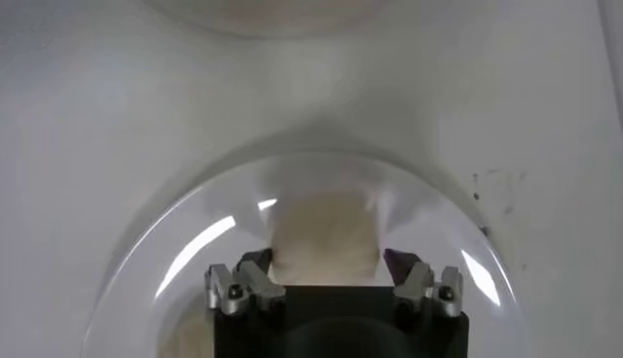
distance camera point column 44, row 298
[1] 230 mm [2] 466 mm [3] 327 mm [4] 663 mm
[1]

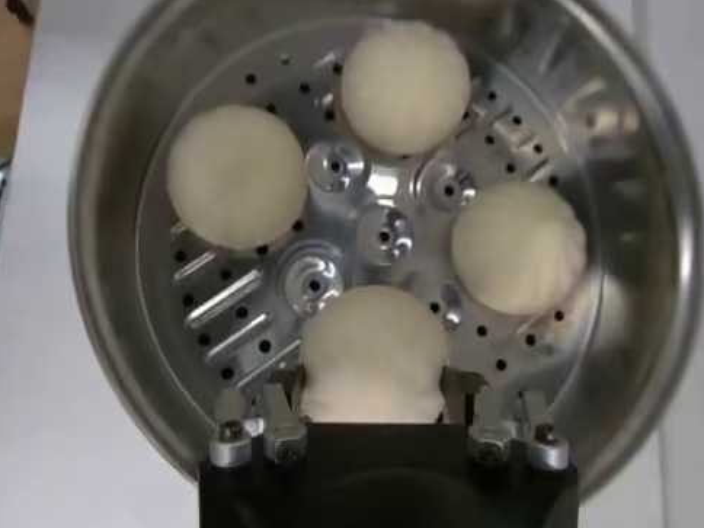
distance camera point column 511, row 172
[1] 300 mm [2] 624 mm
[1]

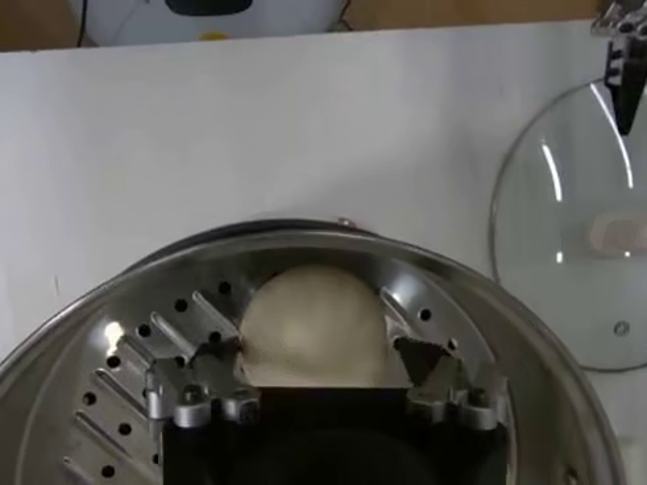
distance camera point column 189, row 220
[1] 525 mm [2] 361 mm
[2]

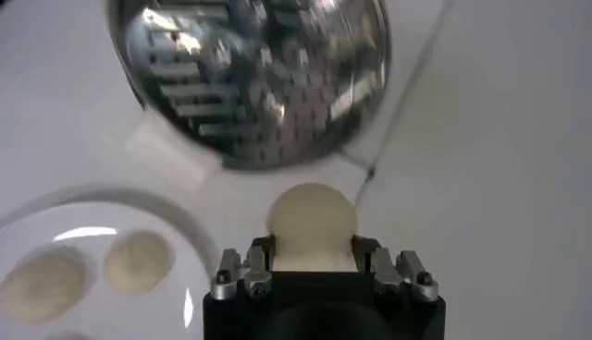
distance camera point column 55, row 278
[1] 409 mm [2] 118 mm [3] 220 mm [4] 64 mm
[1]

